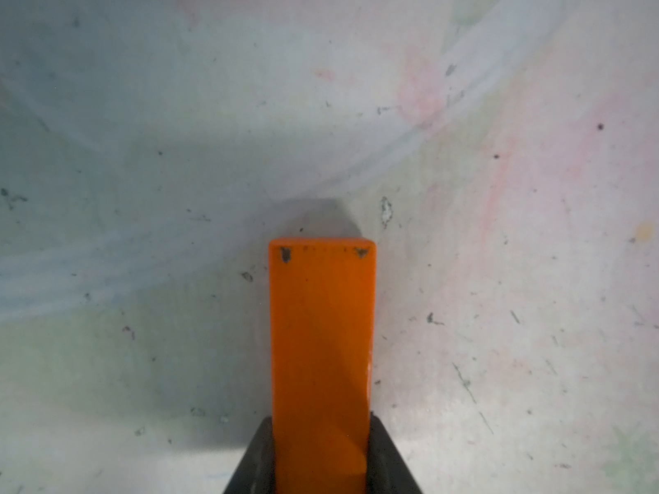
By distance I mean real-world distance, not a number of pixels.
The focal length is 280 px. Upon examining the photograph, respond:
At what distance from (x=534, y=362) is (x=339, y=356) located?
0.234 ft

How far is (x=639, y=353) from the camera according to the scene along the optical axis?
0.10 meters

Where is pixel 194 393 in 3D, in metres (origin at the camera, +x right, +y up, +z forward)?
(-0.045, -0.045, 0.088)

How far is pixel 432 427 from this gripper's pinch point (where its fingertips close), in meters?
0.04

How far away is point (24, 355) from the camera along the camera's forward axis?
3.30 inches

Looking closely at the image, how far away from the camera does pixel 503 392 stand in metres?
0.10

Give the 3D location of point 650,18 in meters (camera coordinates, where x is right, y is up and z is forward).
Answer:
(0.089, 0.059, 0.084)

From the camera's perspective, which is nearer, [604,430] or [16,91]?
[16,91]

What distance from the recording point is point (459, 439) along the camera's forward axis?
95mm

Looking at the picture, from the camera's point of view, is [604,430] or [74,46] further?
[604,430]

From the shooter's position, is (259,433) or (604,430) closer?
(259,433)

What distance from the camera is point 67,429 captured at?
0.286 feet

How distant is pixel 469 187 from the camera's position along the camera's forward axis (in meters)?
0.09

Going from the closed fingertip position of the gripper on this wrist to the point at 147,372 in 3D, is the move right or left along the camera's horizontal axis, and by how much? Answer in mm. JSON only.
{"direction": "left", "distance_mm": 56}

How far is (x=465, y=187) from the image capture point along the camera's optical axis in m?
0.09

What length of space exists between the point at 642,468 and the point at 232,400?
15.2cm

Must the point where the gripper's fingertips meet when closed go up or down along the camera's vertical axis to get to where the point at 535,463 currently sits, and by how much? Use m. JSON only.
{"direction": "down", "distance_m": 0.018}

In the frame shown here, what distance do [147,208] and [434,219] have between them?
8.6 cm

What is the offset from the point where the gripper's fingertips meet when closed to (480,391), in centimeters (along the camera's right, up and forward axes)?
(5.4, 0.9, 0.1)

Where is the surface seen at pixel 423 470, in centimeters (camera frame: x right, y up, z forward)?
(3.3, -7.4, 9.6)

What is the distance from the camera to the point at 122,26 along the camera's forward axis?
75 mm

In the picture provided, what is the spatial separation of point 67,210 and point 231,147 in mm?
52

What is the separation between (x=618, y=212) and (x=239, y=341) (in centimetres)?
12.5

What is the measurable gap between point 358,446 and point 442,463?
45mm

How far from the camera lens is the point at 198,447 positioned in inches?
3.55
